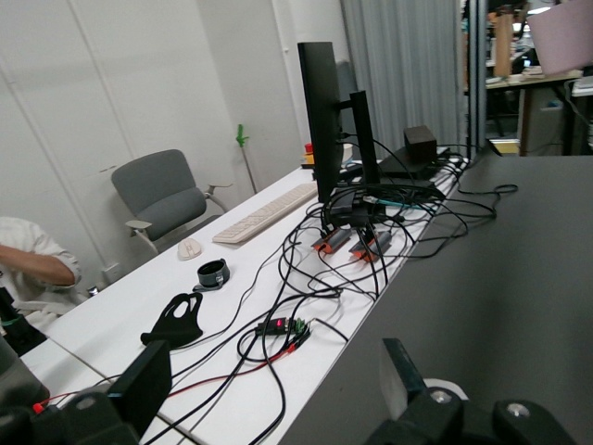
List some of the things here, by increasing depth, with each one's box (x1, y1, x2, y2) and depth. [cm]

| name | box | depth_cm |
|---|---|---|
| black face mask | [141, 292, 203, 350] | 72.0 |
| black monitor | [298, 42, 379, 203] | 76.6 |
| white computer mouse | [178, 237, 202, 261] | 105.0 |
| white keyboard | [212, 182, 317, 244] | 110.7 |
| black box | [404, 125, 437, 163] | 114.2 |
| gray office chair | [111, 149, 231, 254] | 200.8 |
| gray curtain | [342, 0, 465, 150] | 223.6 |

